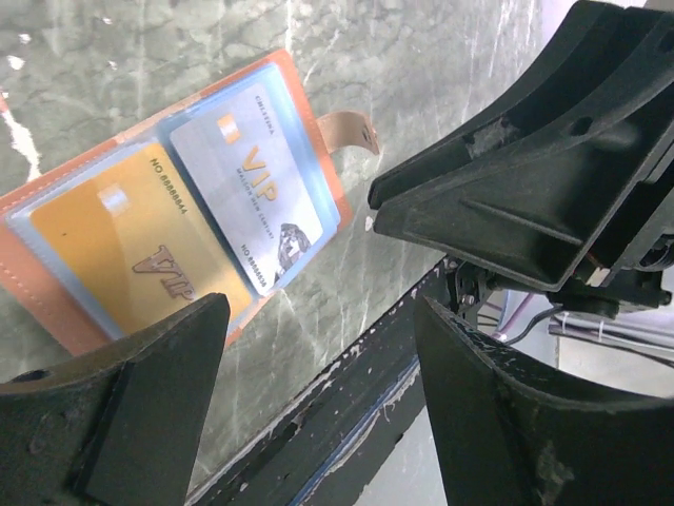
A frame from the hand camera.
To put the gold VIP card @ (124, 236) at the image centre by sliding the object itself, should it move left or right? Answer in JSON. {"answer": "right"}
The gold VIP card @ (124, 236) would end up on which side, left or right, if the picture were turned through 360°? Answer in JSON. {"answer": "left"}
In OpenGL-style texture coordinates with v = 0 at the bottom of the image, which has the smaller v, the white VIP card @ (235, 153) or the gold VIP card @ (124, 236)? Answer in JSON. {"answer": "the gold VIP card"}
